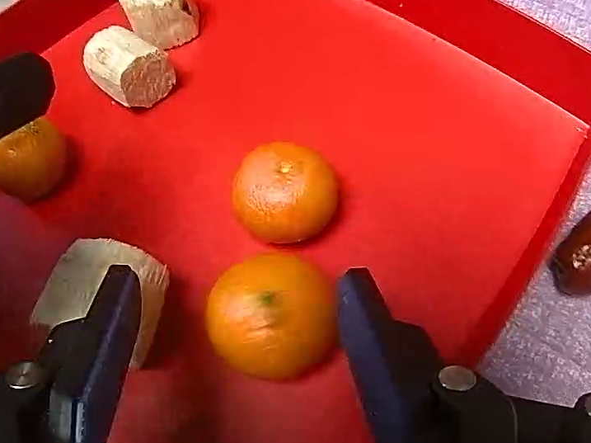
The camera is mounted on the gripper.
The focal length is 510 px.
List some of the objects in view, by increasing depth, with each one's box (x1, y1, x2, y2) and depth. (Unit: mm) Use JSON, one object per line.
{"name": "beige root chunk", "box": [30, 238, 169, 369], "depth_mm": 134}
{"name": "beige root chunk", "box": [82, 26, 176, 108], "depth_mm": 195}

